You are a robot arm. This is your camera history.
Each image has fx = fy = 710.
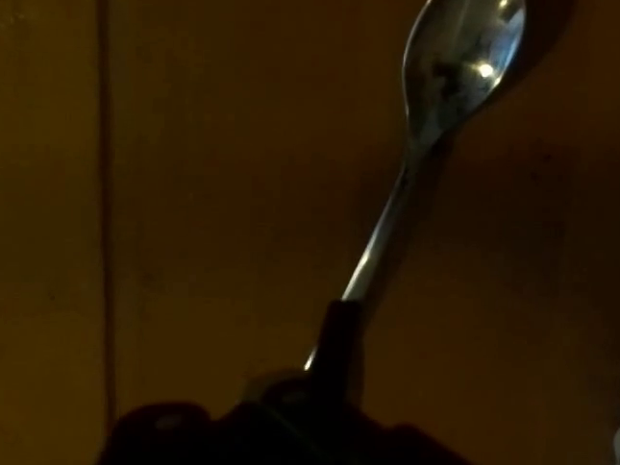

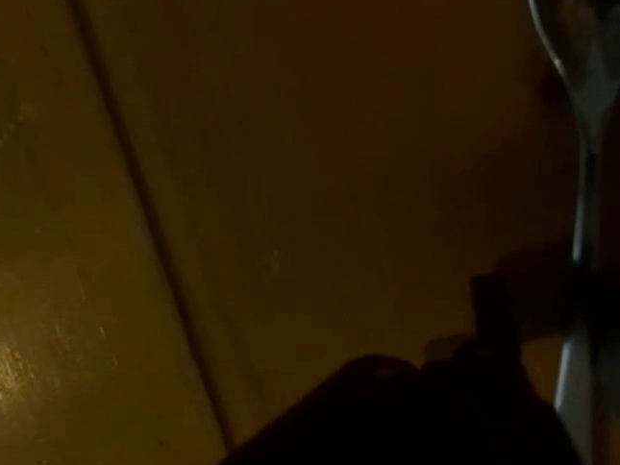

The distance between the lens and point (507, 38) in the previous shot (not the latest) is 21 centimeters.
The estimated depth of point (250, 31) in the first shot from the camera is 22 centimeters.
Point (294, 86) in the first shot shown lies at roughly 23 centimeters from the camera.
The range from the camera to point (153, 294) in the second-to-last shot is 25 centimeters.
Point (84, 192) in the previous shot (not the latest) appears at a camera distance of 24 centimeters.
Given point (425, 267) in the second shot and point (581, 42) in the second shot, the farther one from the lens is point (425, 267) in the second shot.
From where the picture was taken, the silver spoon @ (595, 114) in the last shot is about 15 centimeters away.
